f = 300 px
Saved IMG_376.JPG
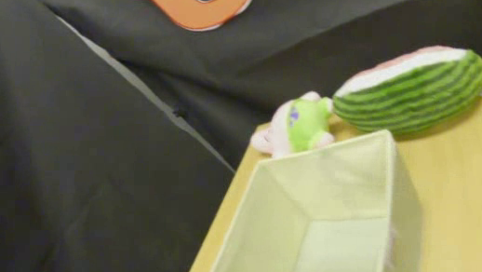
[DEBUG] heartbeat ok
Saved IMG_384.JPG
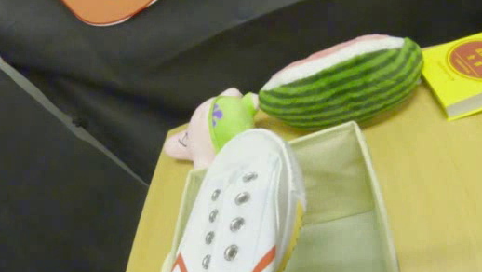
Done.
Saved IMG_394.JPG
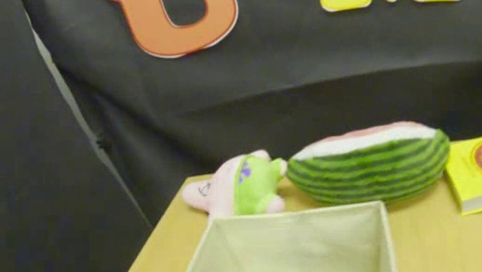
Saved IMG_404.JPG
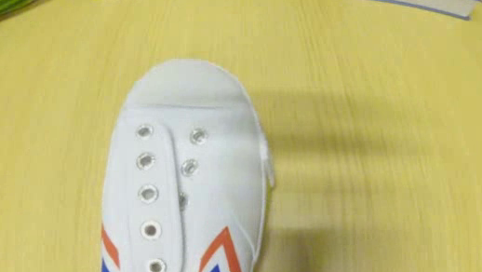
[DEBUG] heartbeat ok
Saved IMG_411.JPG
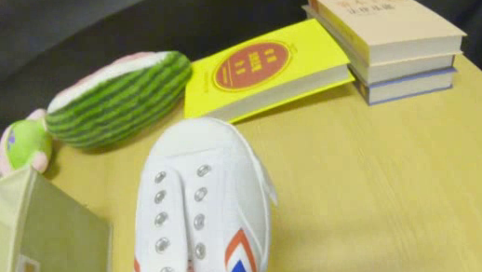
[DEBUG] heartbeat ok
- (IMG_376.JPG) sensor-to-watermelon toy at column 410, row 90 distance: 444 millimeters.
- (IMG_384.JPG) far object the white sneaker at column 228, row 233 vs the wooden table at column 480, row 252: The wooden table.
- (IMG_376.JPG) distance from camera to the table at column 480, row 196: 330 millimeters.
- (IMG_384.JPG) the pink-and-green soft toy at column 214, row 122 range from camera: 544 millimeters.
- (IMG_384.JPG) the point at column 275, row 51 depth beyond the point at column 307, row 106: 236 millimeters.
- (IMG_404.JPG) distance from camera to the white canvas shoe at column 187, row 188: 137 millimeters.
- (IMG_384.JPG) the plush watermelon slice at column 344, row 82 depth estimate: 445 millimeters.
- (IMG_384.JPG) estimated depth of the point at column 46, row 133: 758 millimeters.
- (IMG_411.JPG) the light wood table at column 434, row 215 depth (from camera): 294 millimeters.
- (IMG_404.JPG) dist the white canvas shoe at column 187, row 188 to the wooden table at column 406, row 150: 146 millimeters.
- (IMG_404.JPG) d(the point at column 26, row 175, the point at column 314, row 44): 262 millimeters.
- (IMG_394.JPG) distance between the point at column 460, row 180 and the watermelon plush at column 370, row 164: 191 millimeters.
